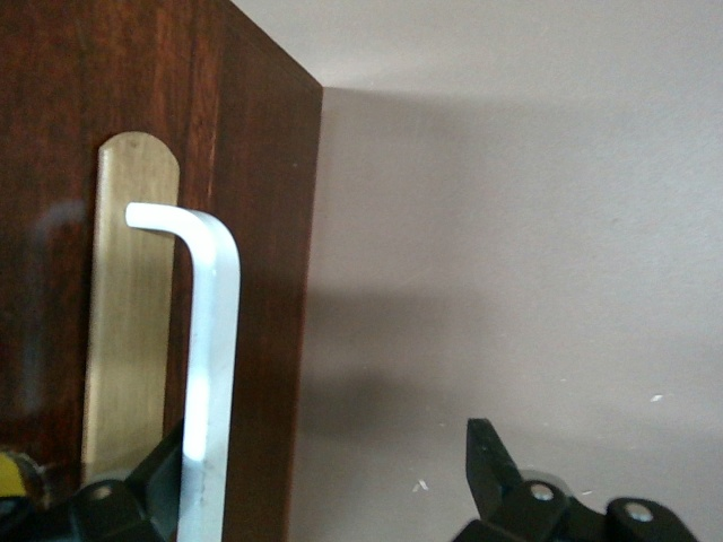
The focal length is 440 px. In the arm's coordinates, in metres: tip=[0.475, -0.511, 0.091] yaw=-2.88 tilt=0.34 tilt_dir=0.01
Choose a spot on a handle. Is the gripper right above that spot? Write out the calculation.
Handle: pixel (215, 254)
Going straight down, the gripper lands at: (403, 379)
Error right in the image ≈ -0.016 m
Error up in the image ≈ 0.068 m
Image right, in the arm's axes = (cos(yaw), sin(yaw)) = (cos(-2.88), sin(-2.88)) = (-0.966, -0.259)
Image up, in the arm's axes = (-sin(yaw), cos(yaw)) = (0.259, -0.966)
Move = error right · image right + error up · image up = -0.016 · (-0.966, -0.259) + 0.068 · (0.259, -0.966) = (0.033, -0.062) m
Target = tip + move = (0.475, -0.511) + (0.033, -0.062) = (0.508, -0.573) m
Length of the move = √(0.033² + (-0.062)²) = 0.070 m
Lined up (within 0.02 m)? 0.070 ≥ 0.02, so no
